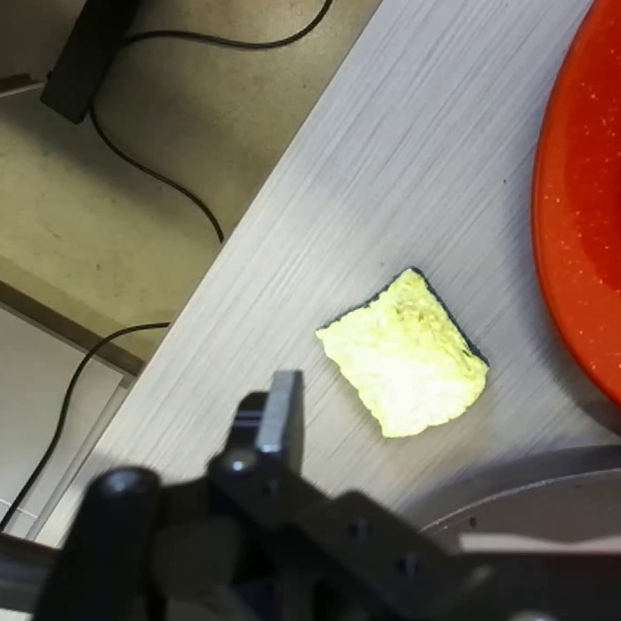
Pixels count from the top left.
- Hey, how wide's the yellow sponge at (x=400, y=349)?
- 5.2 centimetres
